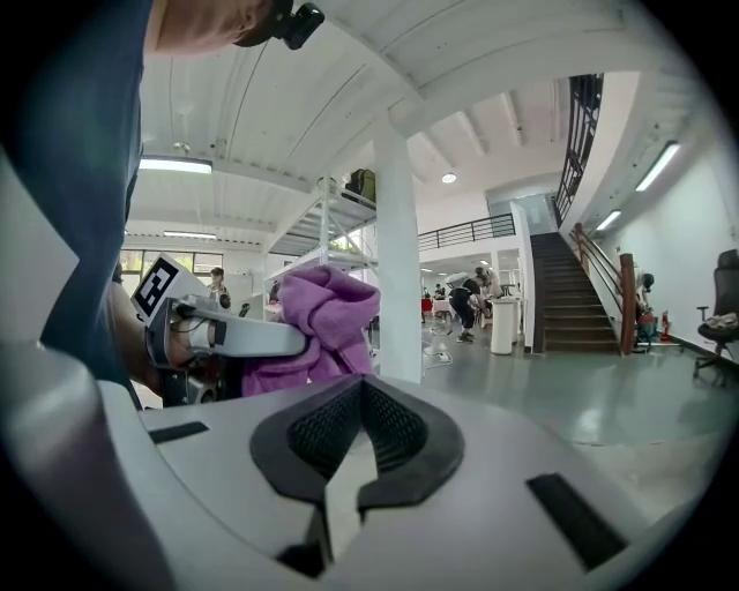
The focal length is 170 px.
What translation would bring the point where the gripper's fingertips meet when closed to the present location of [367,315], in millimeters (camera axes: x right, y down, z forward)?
(7, -32, 48)

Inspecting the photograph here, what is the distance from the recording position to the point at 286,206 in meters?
2.964

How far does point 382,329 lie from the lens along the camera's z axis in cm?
127.3

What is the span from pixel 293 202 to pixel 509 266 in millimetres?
7643

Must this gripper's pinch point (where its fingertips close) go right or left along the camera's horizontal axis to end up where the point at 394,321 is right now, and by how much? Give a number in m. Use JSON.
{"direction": "right", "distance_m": 0.191}

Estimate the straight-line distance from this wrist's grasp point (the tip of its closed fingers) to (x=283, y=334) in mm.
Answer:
68

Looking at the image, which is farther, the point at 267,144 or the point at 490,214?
the point at 490,214

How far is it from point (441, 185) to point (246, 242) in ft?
24.855

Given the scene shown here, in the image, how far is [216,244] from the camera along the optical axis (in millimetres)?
4129

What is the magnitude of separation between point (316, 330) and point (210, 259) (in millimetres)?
6260

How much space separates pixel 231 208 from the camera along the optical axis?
2702 mm

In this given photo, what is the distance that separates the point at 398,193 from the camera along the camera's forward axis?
3.931 ft

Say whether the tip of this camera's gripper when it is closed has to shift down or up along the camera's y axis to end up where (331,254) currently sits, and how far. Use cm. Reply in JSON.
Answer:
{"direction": "up", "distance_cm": 29.7}

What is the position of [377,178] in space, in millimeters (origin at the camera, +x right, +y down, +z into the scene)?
(73, -944, 1306)

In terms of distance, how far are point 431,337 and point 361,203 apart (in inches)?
110.33

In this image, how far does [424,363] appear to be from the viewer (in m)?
2.050

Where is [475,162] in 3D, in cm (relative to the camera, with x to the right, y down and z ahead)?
(407.6, -494.3, 513.7)

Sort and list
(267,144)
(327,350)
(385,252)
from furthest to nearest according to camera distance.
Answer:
(267,144), (385,252), (327,350)

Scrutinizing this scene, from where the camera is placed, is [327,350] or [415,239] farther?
[415,239]

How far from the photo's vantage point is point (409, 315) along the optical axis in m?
1.217

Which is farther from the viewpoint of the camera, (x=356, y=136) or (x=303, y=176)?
(x=303, y=176)

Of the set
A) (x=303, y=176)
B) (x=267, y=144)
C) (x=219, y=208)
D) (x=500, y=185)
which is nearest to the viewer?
(x=267, y=144)

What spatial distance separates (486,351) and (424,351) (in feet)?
3.092

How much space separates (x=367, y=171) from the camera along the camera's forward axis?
1291mm

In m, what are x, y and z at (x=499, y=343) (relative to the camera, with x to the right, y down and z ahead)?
(1.803, 0.713, 2.023)

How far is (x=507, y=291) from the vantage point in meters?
3.721

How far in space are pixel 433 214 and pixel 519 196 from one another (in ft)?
12.025
